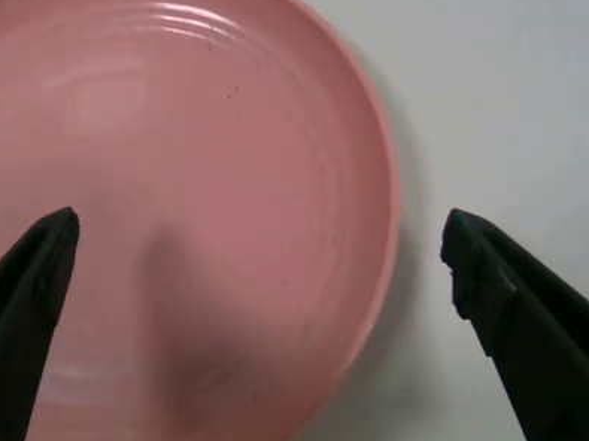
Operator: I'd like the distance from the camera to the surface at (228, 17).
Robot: approx. 0.158 m
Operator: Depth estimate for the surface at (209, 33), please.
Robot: approx. 0.161 m
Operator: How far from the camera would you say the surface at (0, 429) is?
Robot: approx. 0.071 m
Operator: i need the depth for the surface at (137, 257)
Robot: approx. 0.152 m
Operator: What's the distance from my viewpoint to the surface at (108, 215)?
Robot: approx. 0.156 m
